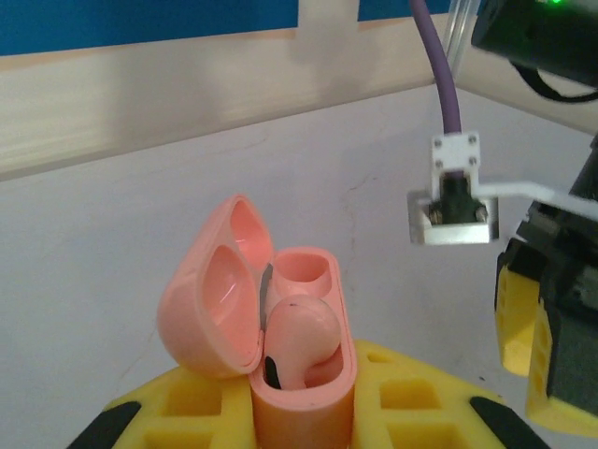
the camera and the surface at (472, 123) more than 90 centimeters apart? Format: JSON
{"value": false}
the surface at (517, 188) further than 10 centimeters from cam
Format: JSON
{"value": true}
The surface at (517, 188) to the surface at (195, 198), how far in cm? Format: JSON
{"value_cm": 33.7}
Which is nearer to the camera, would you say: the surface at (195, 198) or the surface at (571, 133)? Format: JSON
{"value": "surface at (195, 198)"}
